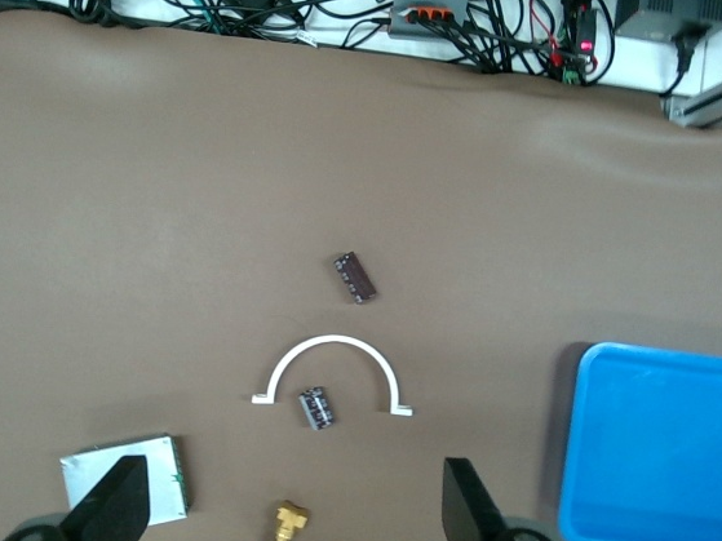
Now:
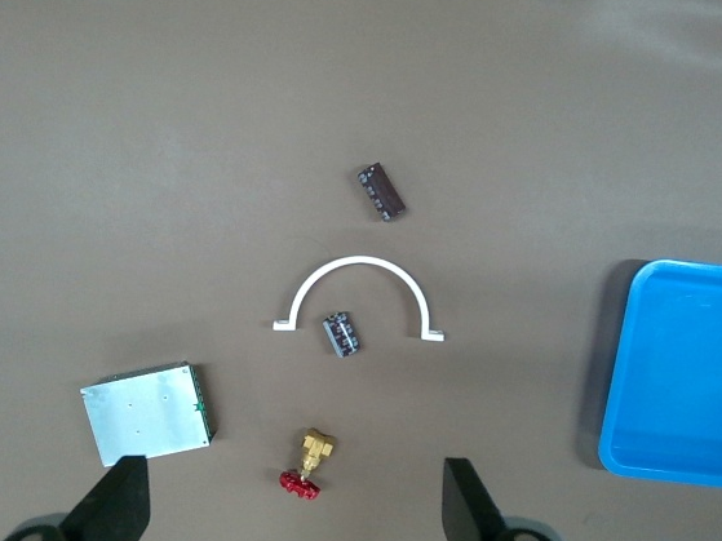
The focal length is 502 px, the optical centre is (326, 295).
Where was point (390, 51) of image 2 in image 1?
[363, 156]
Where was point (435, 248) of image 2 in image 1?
[404, 329]
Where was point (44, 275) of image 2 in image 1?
[35, 347]
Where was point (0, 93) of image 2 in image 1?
[11, 180]
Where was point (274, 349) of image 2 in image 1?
[252, 422]
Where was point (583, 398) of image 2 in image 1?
[542, 471]
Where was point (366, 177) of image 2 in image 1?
[341, 264]
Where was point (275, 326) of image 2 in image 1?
[254, 399]
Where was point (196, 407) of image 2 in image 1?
[175, 478]
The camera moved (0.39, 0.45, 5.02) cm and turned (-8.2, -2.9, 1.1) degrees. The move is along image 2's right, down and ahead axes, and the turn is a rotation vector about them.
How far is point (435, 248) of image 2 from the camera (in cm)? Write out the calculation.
In image 1: (404, 329)
Lens distortion: small
Corrected for the turn = (404, 329) rotated by (8.2, 2.9, -1.1) degrees = (430, 255)
Disparity in y = 255 - 248 = 7 px, too small to triangulate
Estimated depth ≈ 59.1 cm
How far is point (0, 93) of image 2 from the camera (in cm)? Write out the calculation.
In image 1: (11, 180)
Lens distortion: small
Corrected for the turn = (11, 180) rotated by (8.2, 2.9, -1.1) degrees = (30, 112)
Disparity in x = 30 - 0 = 30 px
Pixels from centre = 30 - 326 = -296 px
Depth = (focal length × move right - pixels from centre × move ahead) / disparity = (502 × 0.39 - (-296) × 5.02) / 30 = (195.78 - (-1485.92)) / 30 = 1681.7 / 30 = 56.1 cm
